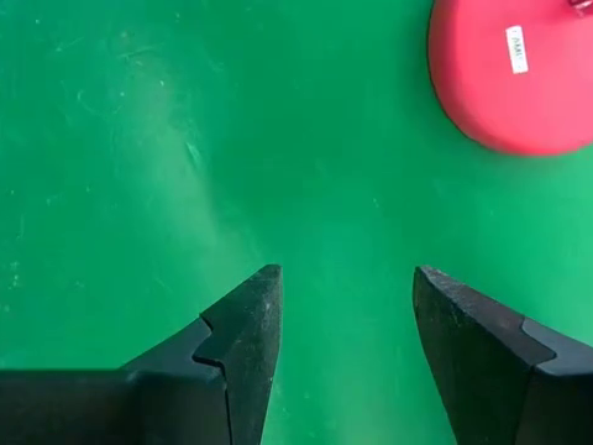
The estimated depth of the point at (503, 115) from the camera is 9.3 in.
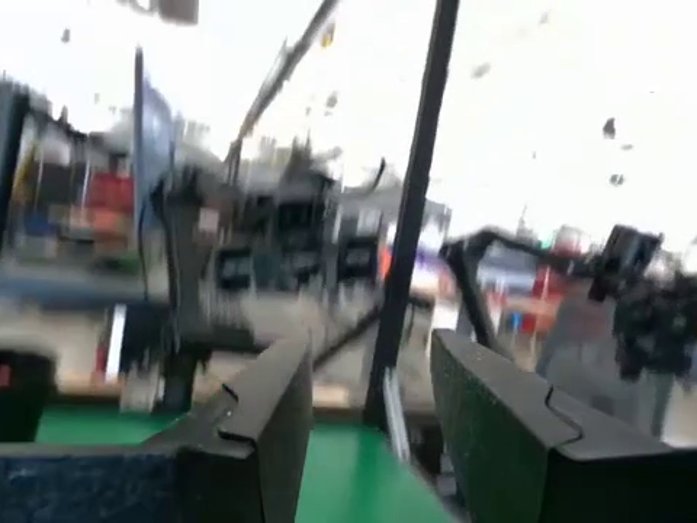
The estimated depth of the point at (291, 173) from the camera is 22.7 in.
